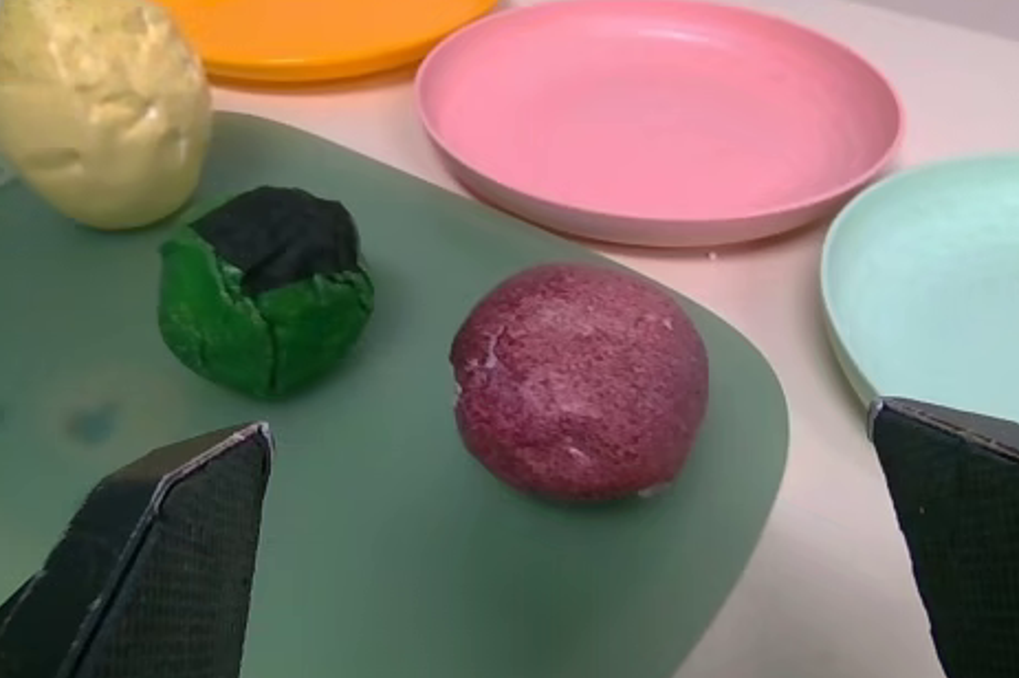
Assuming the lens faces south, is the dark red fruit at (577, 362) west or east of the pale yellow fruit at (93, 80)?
West.
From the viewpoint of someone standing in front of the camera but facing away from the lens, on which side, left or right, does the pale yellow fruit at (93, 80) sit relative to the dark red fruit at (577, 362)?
Left.
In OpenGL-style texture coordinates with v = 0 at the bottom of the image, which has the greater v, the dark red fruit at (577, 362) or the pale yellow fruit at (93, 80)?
The pale yellow fruit.
